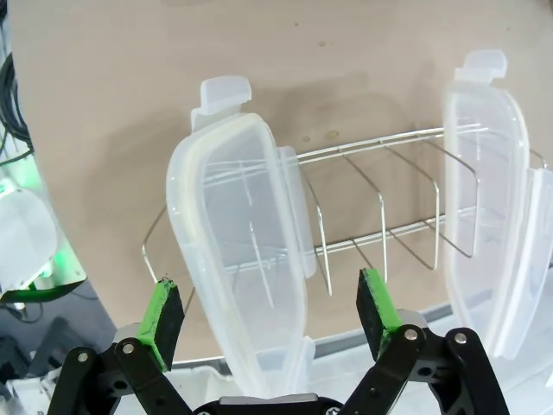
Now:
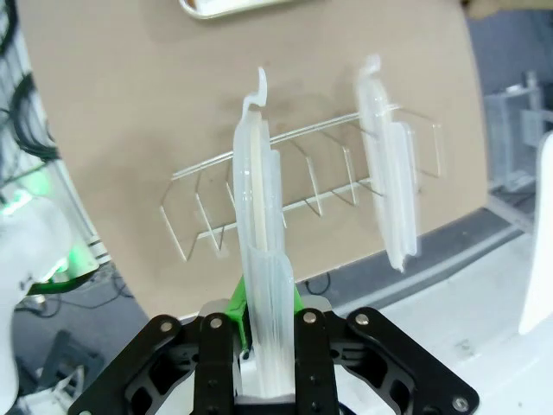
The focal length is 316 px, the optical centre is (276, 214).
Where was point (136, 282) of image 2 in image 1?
[121, 314]
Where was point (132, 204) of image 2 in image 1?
[118, 221]
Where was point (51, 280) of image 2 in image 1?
[32, 286]
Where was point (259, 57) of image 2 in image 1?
[311, 33]
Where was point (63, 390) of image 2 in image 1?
[52, 381]
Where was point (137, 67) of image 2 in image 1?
[136, 33]
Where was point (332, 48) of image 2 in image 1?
[412, 36]
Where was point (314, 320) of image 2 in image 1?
on the gripper
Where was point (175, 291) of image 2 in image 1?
hidden
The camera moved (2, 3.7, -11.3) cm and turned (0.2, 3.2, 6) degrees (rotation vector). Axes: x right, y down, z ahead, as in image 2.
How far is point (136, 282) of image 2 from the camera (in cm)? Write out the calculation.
Same point in image 1: (121, 314)
Lens distortion: too large to triangulate
Estimated depth ~ 42.9 cm
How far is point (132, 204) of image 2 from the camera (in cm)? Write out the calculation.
Same point in image 1: (118, 221)
Lens distortion: too large to triangulate
Estimated depth ~ 38.5 cm
